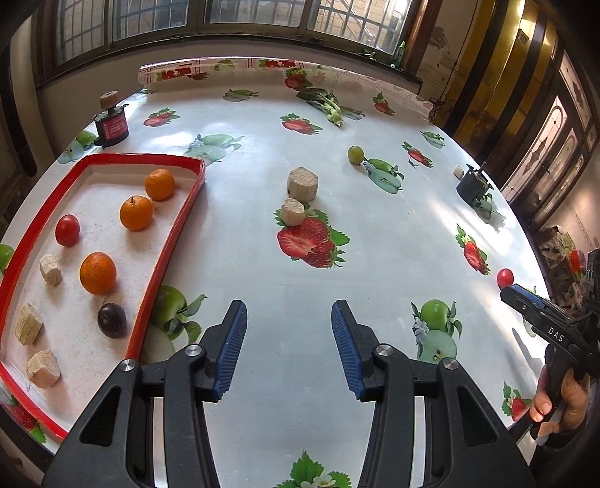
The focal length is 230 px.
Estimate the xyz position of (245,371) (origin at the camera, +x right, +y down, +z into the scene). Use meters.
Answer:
(-0.031, 0.091, 0.149)

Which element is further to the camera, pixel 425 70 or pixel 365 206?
pixel 425 70

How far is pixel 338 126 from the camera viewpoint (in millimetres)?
414

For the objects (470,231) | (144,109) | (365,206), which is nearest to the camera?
(365,206)

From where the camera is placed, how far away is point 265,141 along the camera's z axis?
1.074 ft

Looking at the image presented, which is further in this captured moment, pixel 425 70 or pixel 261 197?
pixel 425 70

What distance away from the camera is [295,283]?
0.654 ft

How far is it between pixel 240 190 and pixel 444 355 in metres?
0.286

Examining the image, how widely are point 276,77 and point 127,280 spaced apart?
583 millimetres

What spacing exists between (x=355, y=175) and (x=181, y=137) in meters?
0.275

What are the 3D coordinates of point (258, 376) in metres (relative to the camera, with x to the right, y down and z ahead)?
(-0.021, 0.095, 0.149)

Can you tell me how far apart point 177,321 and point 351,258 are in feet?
0.560

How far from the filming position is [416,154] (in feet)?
1.387

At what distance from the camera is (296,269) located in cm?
20.8

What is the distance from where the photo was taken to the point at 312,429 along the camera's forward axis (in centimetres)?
12.9

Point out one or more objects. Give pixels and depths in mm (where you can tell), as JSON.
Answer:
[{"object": "red tomato", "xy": [68, 230]}, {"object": "red-labelled dark jar", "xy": [111, 130], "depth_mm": 261}, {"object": "red-rimmed tray", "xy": [171, 240], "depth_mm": 174}, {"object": "dark plum", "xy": [111, 320], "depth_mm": 126}]

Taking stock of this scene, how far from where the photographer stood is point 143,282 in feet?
0.556

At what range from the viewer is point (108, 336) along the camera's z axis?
12.6 centimetres
